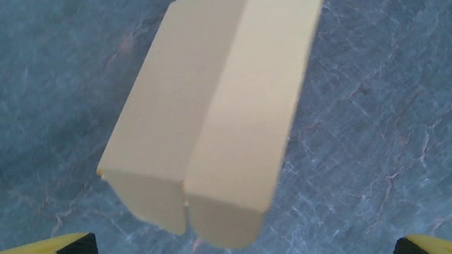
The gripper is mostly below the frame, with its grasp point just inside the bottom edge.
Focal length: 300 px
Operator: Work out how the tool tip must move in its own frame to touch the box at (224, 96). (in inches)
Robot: 0.4 inches to the left; 1.1 inches up; 2.4 inches forward
